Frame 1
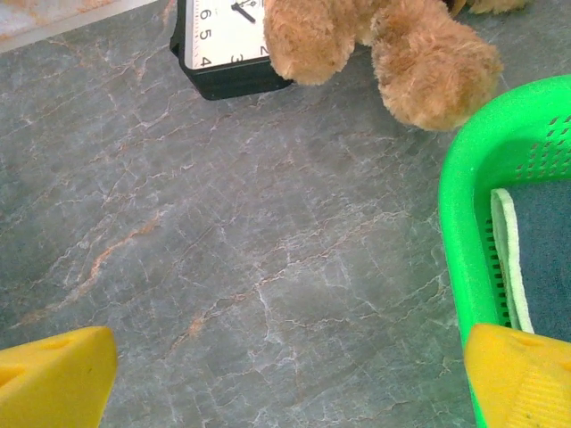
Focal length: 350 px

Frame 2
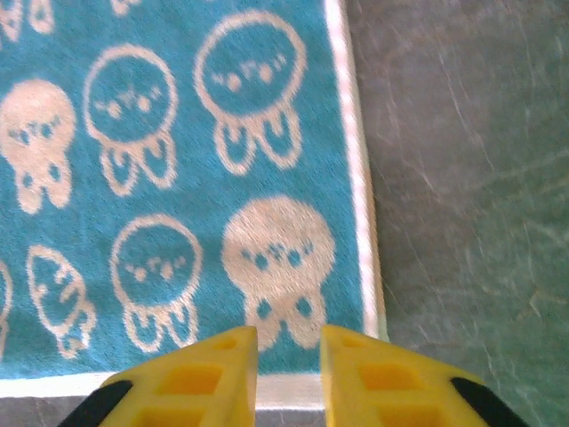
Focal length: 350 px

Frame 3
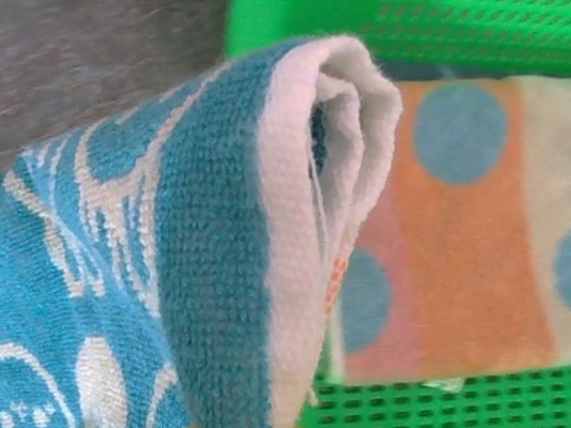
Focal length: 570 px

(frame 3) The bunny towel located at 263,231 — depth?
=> 2.9 inches.
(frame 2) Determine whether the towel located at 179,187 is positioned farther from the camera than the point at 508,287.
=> Yes.
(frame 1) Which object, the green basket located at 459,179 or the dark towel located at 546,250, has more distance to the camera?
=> The dark towel.
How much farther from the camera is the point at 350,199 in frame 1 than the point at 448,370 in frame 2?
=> 8.5 inches.
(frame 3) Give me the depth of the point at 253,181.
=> 2.9 inches.
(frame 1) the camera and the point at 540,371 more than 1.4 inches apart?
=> Yes.
